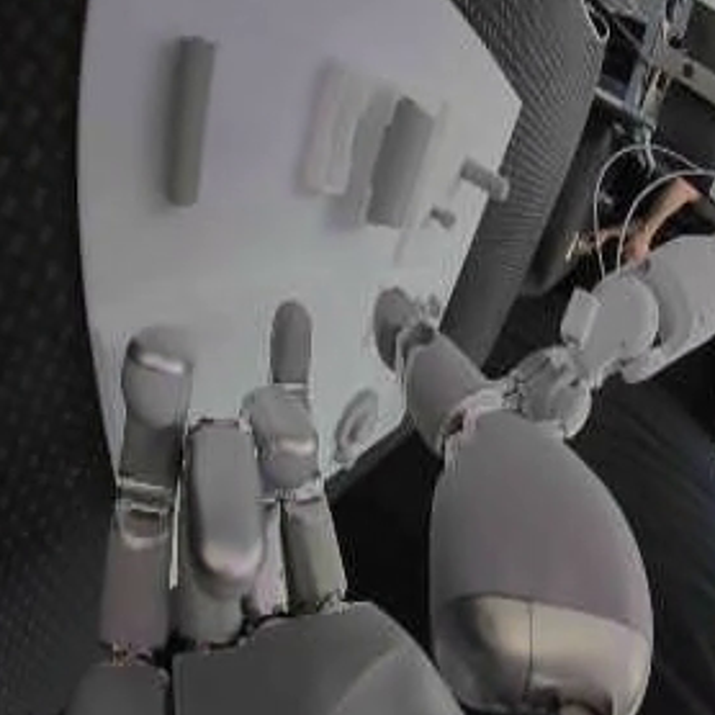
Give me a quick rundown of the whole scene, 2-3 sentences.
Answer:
A grey robot hand with jointed fingers reaches in from the bottom over a pale board with several grey pieces on it. The board rests on a dark textured surface. Part of another pale robotic-looking mechanism and some thin white cables show at the right.
What distance separates pixel 613,284 from the camera?
Answer:
The camera is 33.9 centimeters from pixel 613,284.
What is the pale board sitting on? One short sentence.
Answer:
The pale board is on a dark textured surface.
With the bar at 191,117 as zero, what's the depth of pixel 255,227?
Answer:
5.7 centimeters farther.
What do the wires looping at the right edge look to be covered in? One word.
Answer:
Plastic
